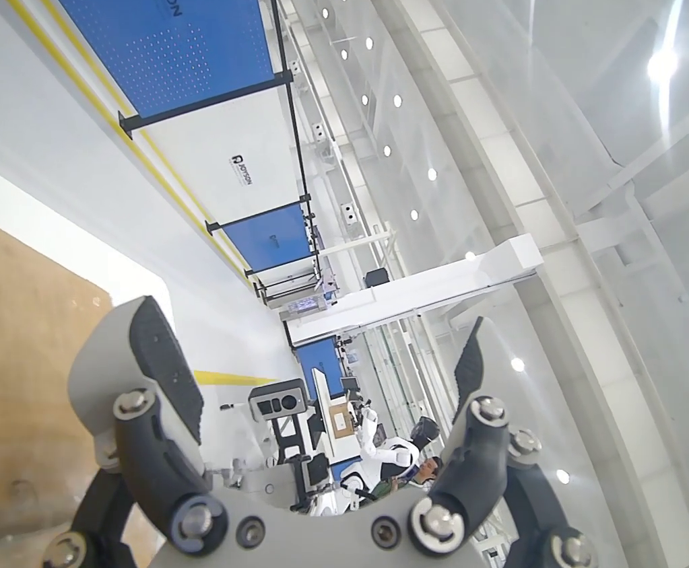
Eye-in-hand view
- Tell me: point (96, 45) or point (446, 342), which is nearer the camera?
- Depth-wise, of point (96, 45) and point (446, 342), the nearer is point (96, 45).
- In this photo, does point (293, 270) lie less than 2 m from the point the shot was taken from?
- no
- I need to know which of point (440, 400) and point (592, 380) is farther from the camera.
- Depth comparison of point (440, 400) and point (592, 380): the farther is point (440, 400).
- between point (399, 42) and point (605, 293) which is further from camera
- Of point (399, 42) and point (605, 293), the one sitting further away is point (399, 42).
